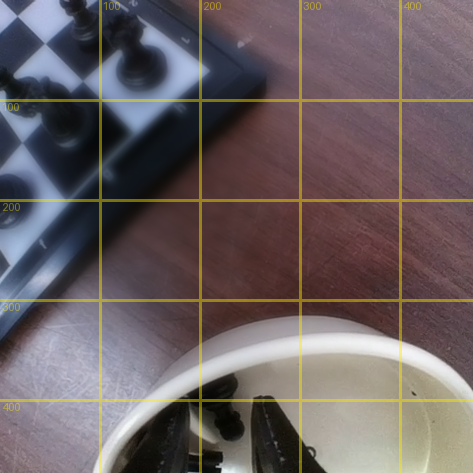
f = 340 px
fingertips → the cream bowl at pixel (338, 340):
4.6 centimetres
